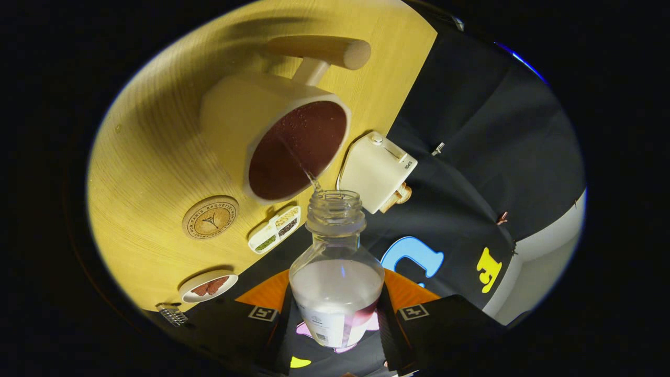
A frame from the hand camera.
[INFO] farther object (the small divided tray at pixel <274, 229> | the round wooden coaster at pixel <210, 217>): The small divided tray
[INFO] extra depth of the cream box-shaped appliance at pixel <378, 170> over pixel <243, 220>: 5 in
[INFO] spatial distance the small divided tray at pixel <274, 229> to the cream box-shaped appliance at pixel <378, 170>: 11 in
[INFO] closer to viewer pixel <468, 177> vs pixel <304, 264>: Pixel <304, 264>
